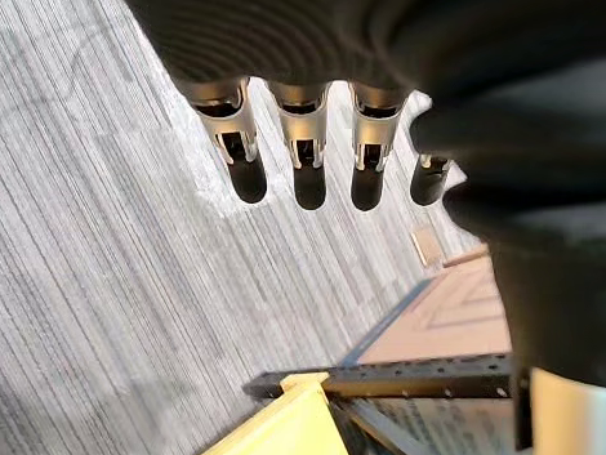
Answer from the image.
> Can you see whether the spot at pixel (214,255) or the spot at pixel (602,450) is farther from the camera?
the spot at pixel (214,255)
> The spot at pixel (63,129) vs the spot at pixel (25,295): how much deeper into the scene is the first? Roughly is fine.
0.10 m
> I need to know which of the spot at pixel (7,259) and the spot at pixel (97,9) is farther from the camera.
the spot at pixel (97,9)
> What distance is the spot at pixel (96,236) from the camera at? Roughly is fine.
0.62 m
